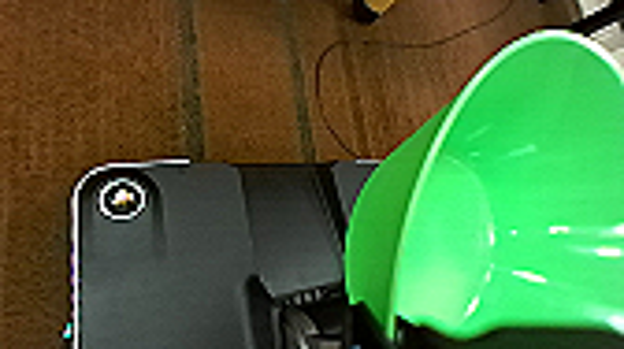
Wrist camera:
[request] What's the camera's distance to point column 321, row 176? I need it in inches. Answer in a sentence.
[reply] Measured from the camera, point column 321, row 176 is 27.1 in away.
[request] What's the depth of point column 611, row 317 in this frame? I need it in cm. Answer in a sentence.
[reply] The depth of point column 611, row 317 is 16.4 cm.
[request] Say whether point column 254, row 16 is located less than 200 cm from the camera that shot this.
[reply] Yes.
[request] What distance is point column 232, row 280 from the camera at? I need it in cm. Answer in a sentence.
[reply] The distance between the lens and point column 232, row 280 is 49.3 cm.
